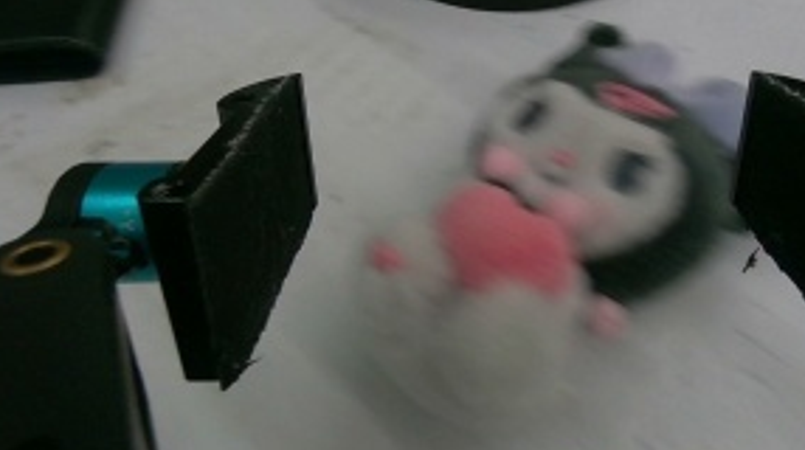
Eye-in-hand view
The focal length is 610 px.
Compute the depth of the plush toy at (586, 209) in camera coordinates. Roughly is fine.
14 centimeters.
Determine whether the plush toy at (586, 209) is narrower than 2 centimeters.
No.
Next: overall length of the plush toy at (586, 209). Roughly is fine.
11 centimeters.
